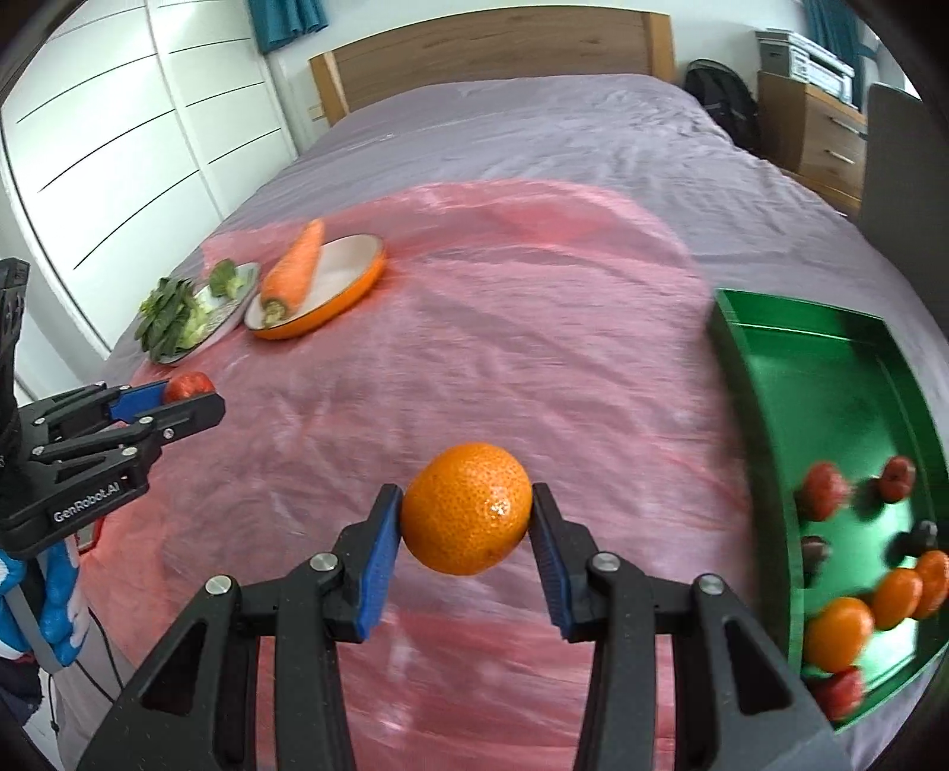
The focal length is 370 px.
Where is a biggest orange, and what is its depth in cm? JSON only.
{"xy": [466, 509], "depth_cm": 9.9}
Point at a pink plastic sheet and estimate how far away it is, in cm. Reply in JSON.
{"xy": [535, 319], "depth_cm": 24.5}
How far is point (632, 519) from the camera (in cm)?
15.4
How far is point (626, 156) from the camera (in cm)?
50.4
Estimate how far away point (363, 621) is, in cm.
6.6
